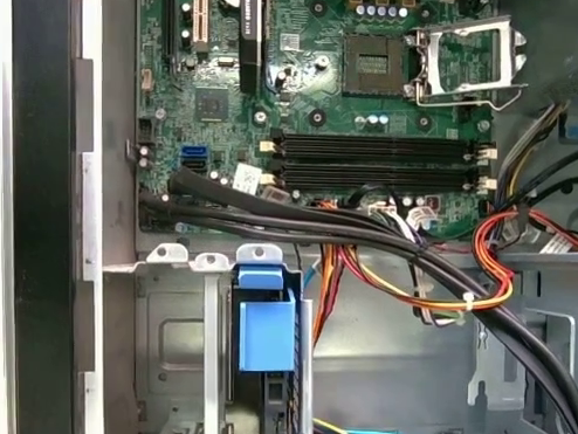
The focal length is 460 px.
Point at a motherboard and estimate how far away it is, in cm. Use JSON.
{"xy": [276, 91], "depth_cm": 31.1}
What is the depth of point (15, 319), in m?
0.153
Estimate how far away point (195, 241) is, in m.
0.317
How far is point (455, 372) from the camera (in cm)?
34.9
